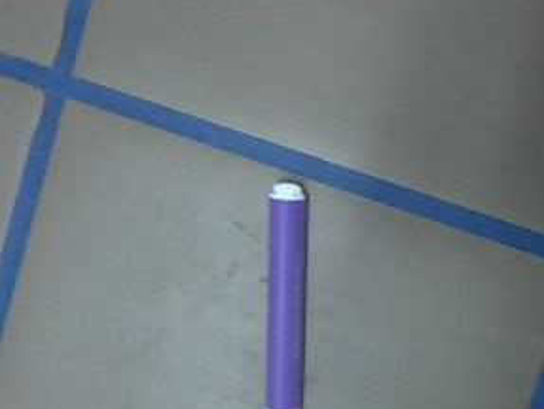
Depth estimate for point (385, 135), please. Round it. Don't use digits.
fifteen inches
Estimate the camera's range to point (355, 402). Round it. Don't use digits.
fifteen inches
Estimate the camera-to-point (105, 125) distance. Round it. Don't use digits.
sixteen inches
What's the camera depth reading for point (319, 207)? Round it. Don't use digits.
fifteen inches
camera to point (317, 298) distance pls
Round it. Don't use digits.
fifteen inches
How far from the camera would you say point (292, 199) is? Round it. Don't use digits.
fifteen inches
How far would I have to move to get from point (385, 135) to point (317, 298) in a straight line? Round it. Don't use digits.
three inches
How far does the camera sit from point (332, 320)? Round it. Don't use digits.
fifteen inches
